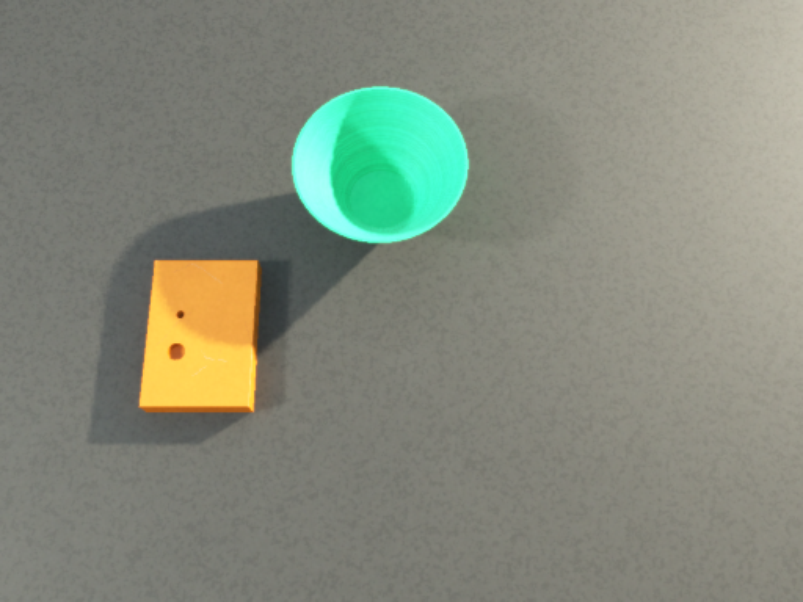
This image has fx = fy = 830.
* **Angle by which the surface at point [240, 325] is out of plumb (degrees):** 90°
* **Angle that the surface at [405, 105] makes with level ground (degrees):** 60°
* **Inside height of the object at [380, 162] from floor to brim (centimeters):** 4.6 centimetres
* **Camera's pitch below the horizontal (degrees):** 70°
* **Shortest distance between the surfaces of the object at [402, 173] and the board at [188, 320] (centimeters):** 4.9 centimetres
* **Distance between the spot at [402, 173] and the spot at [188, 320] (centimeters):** 15.6 centimetres
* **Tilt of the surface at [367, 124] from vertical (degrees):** 32°
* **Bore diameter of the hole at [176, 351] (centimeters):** 1.0 centimetres
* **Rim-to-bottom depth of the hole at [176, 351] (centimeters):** 0.6 centimetres
